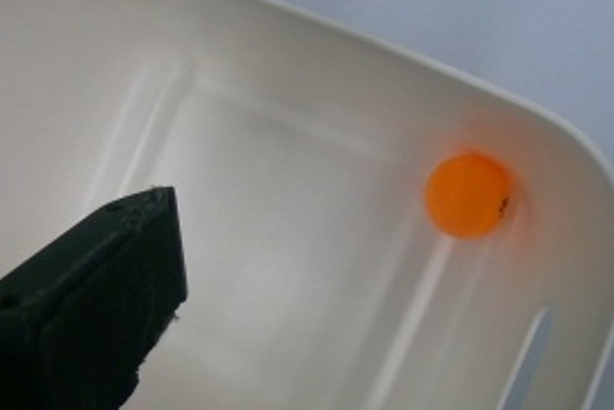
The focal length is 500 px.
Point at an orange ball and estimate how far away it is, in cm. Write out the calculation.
Position in the image: (471, 197)
Opposite edges: (448, 233), (485, 157)
Size in pixels = sqrt((485 - 448)**2 + (233 - 157)**2) = 85 px
Physical size ~ 4.5 cm
Distance = focal length * physical size / size in pixels = 500 * 4.5 / 85 = 26.5 cm
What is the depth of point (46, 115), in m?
0.284
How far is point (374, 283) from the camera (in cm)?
27.1
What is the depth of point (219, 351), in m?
0.282
